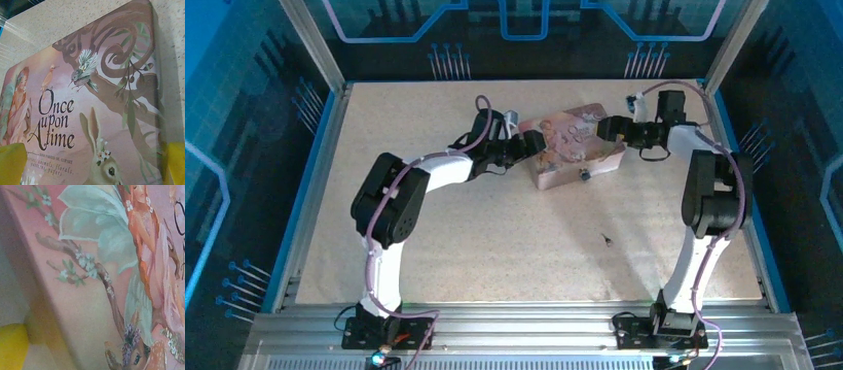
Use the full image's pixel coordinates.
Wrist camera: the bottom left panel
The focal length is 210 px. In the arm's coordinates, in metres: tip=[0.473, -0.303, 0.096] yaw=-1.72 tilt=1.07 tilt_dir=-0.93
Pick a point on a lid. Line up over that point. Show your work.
Lid: pixel (94, 253)
Going straight down, the gripper lands at: (108, 335)
Error right in the image ≈ -0.015 m
Error up in the image ≈ 0.034 m
Image right, in the arm's axes = (cos(yaw), sin(yaw)) = (cos(-1.72), sin(-1.72)) = (-0.149, -0.989)
Image up, in the arm's axes = (-sin(yaw), cos(yaw)) = (0.989, -0.149)
Move = error right × image right + error up × image up = -0.015 × (-0.149, -0.989) + 0.034 × (0.989, -0.149) = (0.036, 0.010) m
Target = tip + move = (0.473, -0.303) + (0.036, 0.010) = (0.509, -0.293) m
Distance to move = √(0.036² + 0.010²) = 0.037 m
Lined up before moving (within 0.02 m)? 0.037 ≥ 0.02, so no
